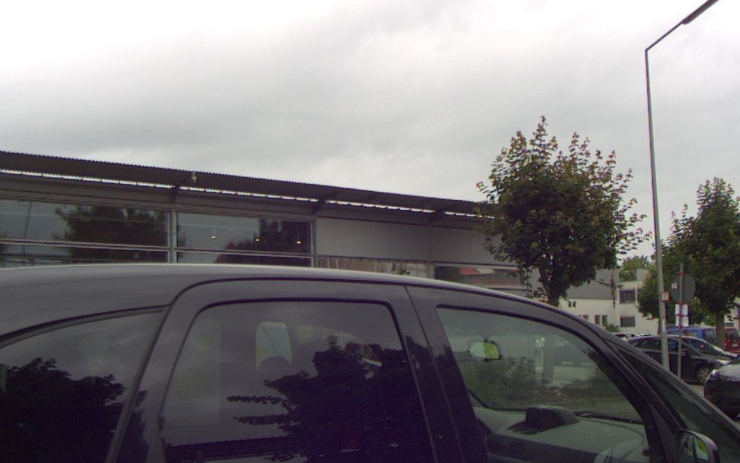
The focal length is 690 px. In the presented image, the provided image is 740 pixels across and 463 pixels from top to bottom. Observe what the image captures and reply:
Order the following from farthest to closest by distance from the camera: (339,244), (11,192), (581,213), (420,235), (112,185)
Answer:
(420,235)
(339,244)
(581,213)
(112,185)
(11,192)

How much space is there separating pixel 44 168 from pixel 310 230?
6488 millimetres

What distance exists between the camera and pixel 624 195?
17.9 m

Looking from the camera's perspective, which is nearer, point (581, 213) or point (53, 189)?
point (53, 189)

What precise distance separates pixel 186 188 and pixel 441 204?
719 centimetres

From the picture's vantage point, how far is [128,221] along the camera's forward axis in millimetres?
19408

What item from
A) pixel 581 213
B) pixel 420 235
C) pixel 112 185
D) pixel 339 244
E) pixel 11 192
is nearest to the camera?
pixel 11 192

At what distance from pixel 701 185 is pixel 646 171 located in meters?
8.74

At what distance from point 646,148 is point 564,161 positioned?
1926 mm

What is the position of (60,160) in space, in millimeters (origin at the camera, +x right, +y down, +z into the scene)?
(-6510, -1418, 14503)

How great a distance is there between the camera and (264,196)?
1744 centimetres

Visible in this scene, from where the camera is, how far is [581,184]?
59.1 feet

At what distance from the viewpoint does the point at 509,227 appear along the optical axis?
57.6 feet

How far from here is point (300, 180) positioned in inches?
661

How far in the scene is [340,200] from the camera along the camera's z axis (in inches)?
723

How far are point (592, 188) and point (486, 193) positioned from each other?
2507mm

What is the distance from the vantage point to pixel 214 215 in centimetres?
1992

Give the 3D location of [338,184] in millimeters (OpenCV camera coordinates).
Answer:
(-784, -1090, 17197)

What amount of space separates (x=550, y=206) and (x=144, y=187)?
966cm

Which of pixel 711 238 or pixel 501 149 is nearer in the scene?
pixel 501 149

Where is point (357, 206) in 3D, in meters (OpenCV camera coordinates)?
(-0.33, -0.64, 18.94)

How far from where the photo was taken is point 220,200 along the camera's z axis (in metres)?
16.8

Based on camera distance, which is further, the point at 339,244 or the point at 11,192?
the point at 339,244
